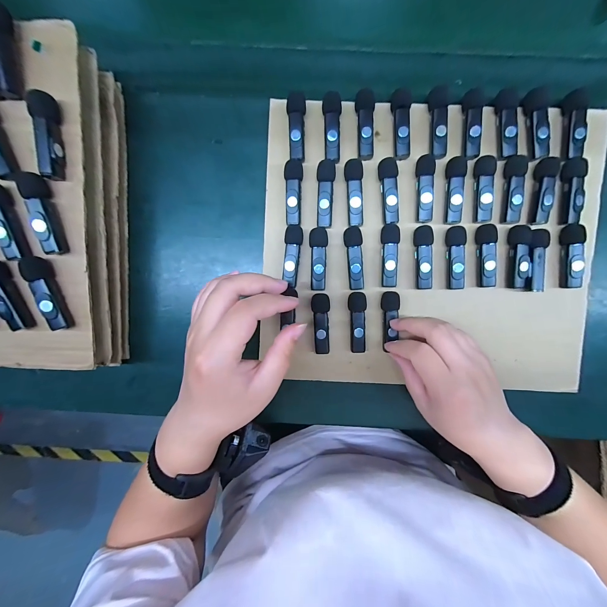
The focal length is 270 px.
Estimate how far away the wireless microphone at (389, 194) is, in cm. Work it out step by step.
Edges: (387, 157), (389, 224)
Real size across the line of sight ~ 6.9 cm
Size in the image = sqrt((389 - 387)**2 + (224 - 157)**2) = 67 px
Depth = focal length * real size / size in the image = 270 * 6.9 / 67 = 27.8 cm
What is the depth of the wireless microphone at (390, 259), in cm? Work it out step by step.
Edges: (390, 223), (390, 287)
Real size across the line of sight ~ 6.7 cm
Size in the image = 287 - 223 = 64 px
Depth = focal length * real size / size in the image = 270 * 6.7 / 64 = 28.3 cm
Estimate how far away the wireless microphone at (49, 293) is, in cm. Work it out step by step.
Edges: (29, 256), (65, 329)
Real size across the line of sight ~ 7.1 cm
Size in the image = sqrt((65 - 29)**2 + (329 - 256)**2) = 81 px
Depth = focal length * real size / size in the image = 270 * 7.1 / 81 = 23.7 cm
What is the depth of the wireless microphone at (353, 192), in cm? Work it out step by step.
Edges: (353, 158), (353, 225)
Real size across the line of sight ~ 7.0 cm
Size in the image = 225 - 158 = 67 px
Depth = focal length * real size / size in the image = 270 * 7.0 / 67 = 28.2 cm
